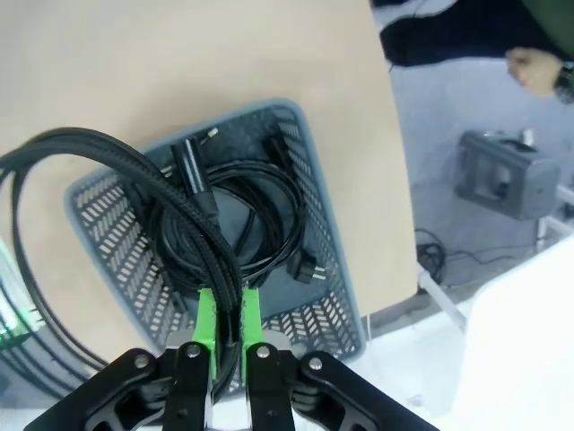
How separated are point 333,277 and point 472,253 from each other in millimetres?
1498

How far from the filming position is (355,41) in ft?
1.123

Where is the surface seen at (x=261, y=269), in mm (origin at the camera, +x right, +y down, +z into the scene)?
(-30, 55, 385)

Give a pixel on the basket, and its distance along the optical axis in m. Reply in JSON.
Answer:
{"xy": [103, 224], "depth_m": 0.295}

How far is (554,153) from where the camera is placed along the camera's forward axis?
140.8 cm

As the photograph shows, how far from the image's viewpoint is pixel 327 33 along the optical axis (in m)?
0.335

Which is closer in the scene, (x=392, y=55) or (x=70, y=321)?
(x=70, y=321)

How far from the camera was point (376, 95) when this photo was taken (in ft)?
1.218

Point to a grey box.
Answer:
(506, 175)

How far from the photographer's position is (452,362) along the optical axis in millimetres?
1325

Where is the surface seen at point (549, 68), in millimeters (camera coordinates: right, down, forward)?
(440, -260, 372)

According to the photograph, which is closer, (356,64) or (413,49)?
(356,64)

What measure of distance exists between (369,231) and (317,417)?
36.6cm

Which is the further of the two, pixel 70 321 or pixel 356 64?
pixel 70 321

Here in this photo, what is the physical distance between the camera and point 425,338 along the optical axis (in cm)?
149.9

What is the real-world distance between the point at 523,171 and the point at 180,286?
123.0 cm

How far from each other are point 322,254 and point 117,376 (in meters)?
0.348

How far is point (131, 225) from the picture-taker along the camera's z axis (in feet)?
1.162

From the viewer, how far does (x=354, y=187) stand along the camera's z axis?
16.30 inches
